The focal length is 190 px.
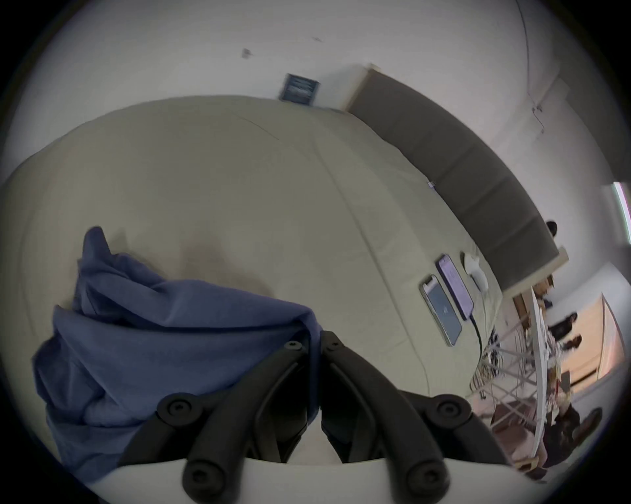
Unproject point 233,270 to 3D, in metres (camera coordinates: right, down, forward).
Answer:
(-0.085, 0.018, 0.182)

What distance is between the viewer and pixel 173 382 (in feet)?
0.287

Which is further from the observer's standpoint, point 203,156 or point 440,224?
point 440,224

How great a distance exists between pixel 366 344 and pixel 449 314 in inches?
8.46

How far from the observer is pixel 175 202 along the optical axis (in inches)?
7.40

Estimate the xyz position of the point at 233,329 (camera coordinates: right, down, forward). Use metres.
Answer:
(-0.058, 0.054, 0.117)

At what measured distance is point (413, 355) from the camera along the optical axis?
216 mm

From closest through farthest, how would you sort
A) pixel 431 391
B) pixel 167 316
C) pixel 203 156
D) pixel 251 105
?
1. pixel 167 316
2. pixel 431 391
3. pixel 203 156
4. pixel 251 105

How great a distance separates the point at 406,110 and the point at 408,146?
155 mm

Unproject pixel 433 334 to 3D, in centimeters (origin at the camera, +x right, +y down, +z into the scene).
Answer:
(19.5, 13.5, 25.1)

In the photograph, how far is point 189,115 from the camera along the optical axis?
1.005ft

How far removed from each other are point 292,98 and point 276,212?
842mm

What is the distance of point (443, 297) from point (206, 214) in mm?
418

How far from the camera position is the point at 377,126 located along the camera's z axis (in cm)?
64.2

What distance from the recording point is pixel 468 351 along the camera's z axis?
10.42 inches

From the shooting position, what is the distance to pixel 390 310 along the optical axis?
23.9 centimetres

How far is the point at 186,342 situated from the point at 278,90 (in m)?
1.010

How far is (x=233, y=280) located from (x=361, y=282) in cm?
15.9

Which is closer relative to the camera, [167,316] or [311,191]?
[167,316]

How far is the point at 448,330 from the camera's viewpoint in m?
0.267

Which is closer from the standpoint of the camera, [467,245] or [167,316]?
[167,316]

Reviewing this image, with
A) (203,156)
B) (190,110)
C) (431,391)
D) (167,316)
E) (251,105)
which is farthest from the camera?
(251,105)

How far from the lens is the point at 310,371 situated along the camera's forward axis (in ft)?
0.271
